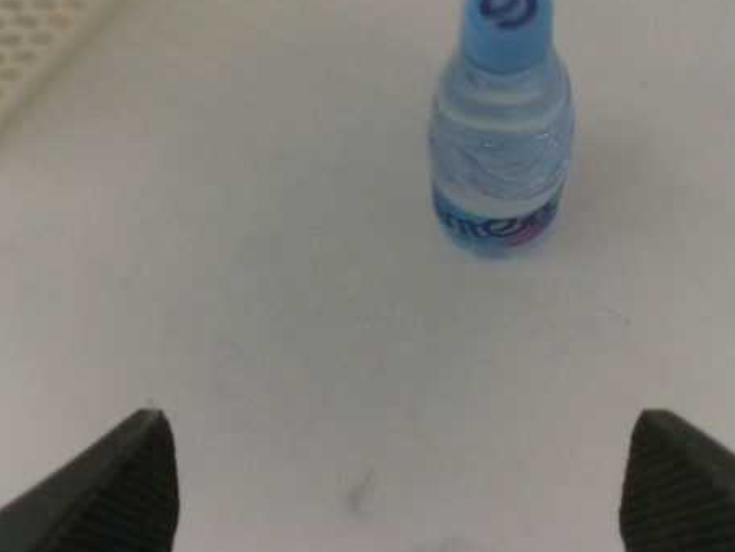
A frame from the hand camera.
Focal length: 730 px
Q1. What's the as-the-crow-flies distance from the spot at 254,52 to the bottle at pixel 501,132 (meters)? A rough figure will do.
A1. 0.22

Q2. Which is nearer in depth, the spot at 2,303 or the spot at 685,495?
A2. spot at 685,495

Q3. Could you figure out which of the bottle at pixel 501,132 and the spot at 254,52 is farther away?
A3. spot at 254,52

